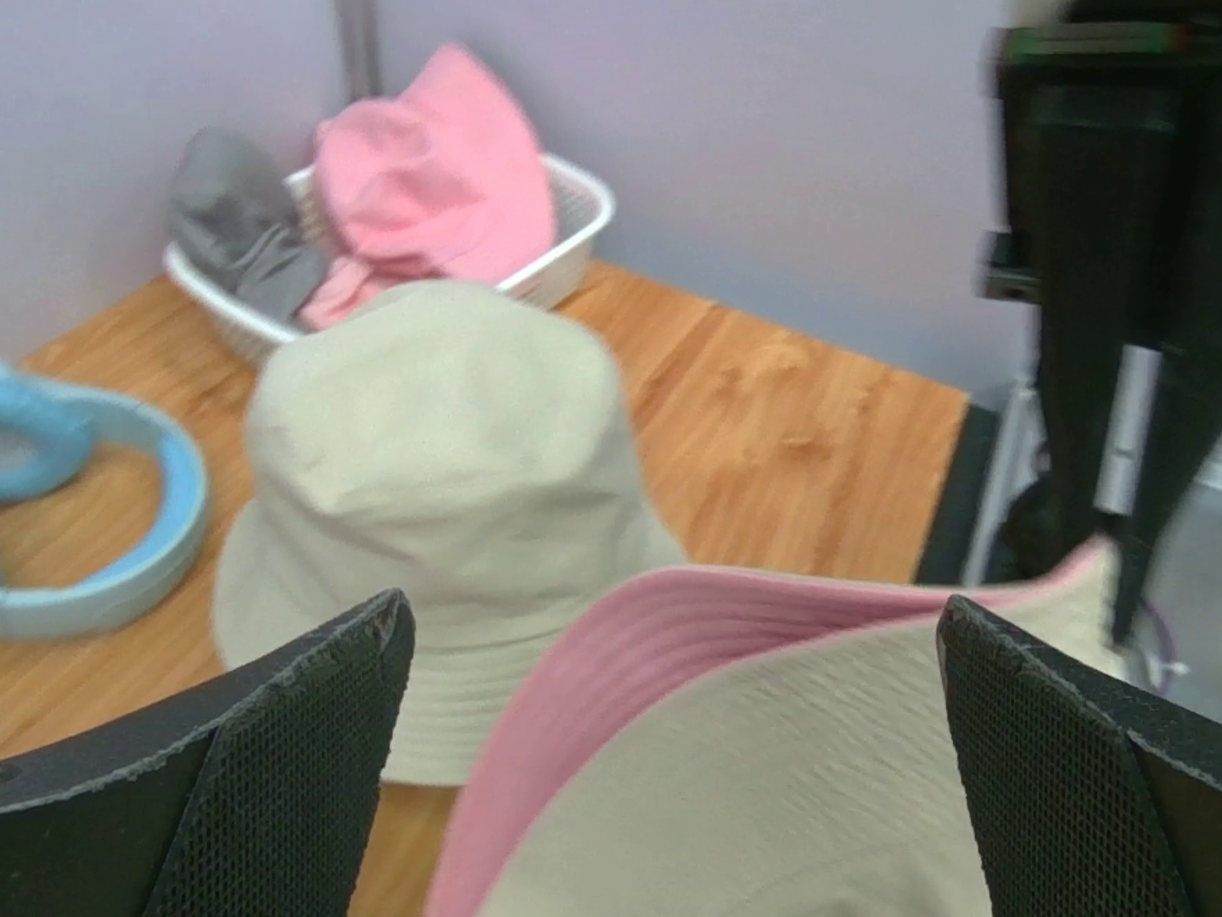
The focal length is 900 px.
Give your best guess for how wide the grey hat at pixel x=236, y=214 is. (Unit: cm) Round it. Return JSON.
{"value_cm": 13}
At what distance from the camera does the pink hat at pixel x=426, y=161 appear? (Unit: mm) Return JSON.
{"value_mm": 788}
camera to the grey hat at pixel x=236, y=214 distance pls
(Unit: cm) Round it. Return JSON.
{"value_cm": 70}
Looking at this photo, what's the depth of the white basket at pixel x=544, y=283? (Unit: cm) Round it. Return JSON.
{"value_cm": 78}
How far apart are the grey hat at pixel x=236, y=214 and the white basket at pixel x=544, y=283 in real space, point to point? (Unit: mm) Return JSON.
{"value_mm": 245}
